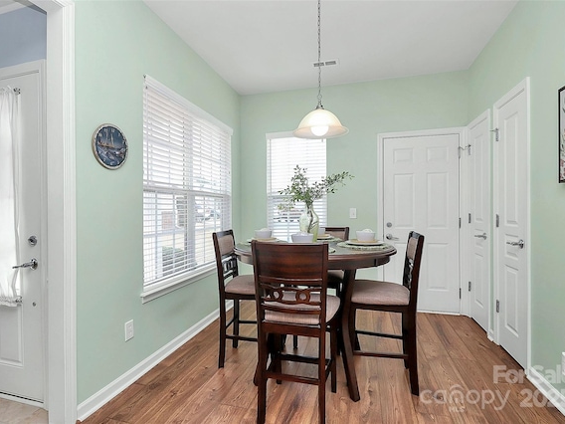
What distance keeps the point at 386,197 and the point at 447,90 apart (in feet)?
4.56

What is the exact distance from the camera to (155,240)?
2.56m

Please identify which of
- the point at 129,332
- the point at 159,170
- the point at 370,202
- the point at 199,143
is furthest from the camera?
the point at 370,202

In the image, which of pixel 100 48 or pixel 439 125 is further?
pixel 439 125

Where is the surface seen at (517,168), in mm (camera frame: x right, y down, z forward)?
(1788, -330, 2436)

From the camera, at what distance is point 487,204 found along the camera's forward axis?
3.00m

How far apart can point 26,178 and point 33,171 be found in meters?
0.07

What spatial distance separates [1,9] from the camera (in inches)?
79.8

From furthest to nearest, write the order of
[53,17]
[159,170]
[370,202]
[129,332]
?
[370,202], [159,170], [129,332], [53,17]

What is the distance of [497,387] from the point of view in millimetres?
2133

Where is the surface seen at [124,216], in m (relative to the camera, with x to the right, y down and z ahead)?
(-1.09, 0.03, 2.16)

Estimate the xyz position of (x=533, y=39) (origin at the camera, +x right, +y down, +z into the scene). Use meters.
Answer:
(1.73, -1.19, 2.20)

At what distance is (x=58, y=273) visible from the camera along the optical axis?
170 cm

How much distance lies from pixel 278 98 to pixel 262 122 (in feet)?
1.25

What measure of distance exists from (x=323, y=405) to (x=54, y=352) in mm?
1491

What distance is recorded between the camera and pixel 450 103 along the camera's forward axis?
3651 mm

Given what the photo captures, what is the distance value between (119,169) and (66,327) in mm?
1011

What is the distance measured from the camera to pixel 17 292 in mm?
1915

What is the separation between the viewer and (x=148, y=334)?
7.80ft

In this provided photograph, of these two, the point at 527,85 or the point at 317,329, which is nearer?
the point at 317,329

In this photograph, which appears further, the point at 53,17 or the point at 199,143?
the point at 199,143

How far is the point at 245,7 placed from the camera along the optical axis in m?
2.44

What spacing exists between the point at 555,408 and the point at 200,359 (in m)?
2.37
